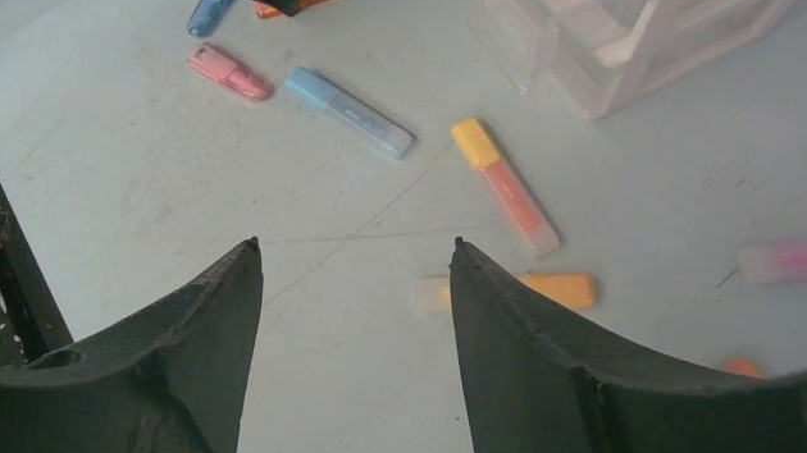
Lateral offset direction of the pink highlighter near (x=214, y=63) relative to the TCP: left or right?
left
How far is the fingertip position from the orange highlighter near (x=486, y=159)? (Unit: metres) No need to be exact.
0.27
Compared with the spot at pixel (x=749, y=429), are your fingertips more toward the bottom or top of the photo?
top
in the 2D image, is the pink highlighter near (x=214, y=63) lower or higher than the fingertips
higher
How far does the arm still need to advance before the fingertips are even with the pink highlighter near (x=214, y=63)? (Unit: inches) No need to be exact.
12
